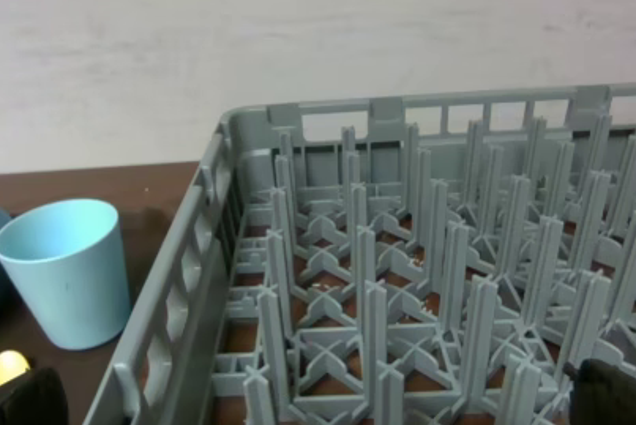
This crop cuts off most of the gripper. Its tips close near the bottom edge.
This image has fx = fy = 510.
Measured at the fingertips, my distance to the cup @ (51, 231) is three hundred sixteen millimetres.
